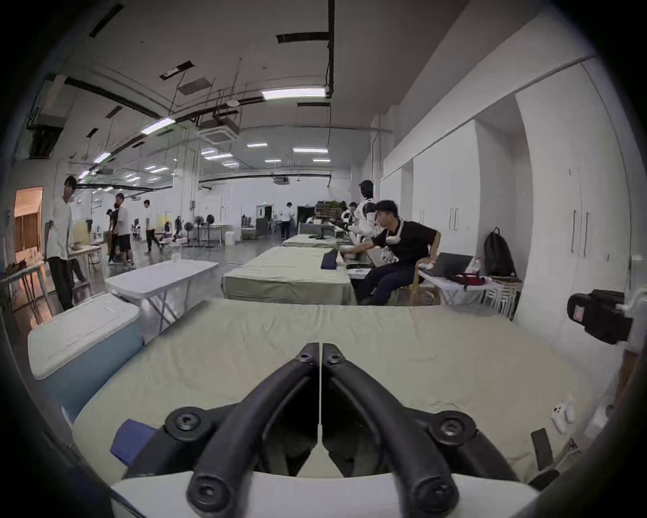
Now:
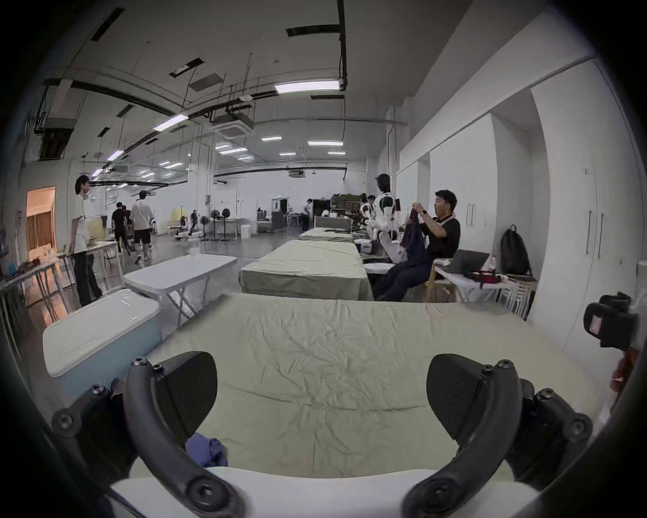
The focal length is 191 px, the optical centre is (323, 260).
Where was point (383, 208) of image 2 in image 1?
[366, 214]
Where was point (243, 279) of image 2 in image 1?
[225, 285]
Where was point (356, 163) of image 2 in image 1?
[341, 170]
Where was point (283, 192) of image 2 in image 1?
[268, 198]
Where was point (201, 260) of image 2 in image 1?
[183, 266]
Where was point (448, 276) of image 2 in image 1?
[432, 279]
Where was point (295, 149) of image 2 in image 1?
[280, 156]
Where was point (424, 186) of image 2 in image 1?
[407, 193]
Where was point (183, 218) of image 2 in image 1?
[167, 223]
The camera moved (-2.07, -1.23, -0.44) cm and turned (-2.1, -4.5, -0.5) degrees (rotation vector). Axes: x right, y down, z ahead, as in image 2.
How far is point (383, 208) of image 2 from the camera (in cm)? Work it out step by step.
Same point in image 1: (366, 214)
Lens distortion: small
Without the rotation = (366, 214) rotated by (2.1, 4.5, 0.5) degrees = (383, 206)
Shift in y = 206 − 208 = -2 px, too small to triangulate
Depth ≈ 228.5 cm
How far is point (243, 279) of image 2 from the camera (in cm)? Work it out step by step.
Same point in image 1: (225, 285)
Lens distortion: too large to triangulate
Depth ≈ 162.5 cm
